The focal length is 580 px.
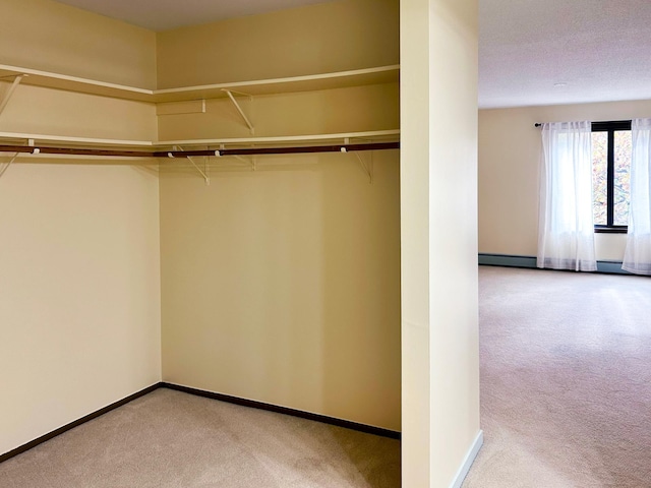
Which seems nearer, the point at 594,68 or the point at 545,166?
the point at 594,68

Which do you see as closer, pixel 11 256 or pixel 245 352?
pixel 11 256

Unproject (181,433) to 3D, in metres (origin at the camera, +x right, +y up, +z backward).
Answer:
(-0.81, -1.06, -3.23)

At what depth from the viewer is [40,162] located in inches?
122

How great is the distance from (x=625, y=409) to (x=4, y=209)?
12.2 feet

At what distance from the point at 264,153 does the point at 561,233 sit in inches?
261

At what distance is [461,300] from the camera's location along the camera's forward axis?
9.02ft

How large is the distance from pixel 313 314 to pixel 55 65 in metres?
2.01

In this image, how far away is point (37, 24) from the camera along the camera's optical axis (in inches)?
121

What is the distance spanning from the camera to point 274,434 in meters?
3.22

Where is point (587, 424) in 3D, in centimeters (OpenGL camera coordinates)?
(152, -105, -334)

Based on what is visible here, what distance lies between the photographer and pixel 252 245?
3584 mm

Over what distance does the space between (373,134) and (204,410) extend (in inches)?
77.9

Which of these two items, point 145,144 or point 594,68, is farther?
point 594,68

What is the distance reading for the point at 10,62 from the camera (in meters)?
2.95

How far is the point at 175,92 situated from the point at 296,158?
0.81m

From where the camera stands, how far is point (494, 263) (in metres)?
9.28

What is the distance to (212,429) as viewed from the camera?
3.29 metres

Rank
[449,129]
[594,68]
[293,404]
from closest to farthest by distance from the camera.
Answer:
[449,129] → [293,404] → [594,68]

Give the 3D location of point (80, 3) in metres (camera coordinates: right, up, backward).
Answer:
(-1.35, 1.33, -3.19)

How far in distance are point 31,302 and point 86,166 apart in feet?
2.75

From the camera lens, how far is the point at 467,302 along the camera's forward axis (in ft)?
9.36

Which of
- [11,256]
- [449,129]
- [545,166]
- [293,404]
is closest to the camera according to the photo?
[449,129]
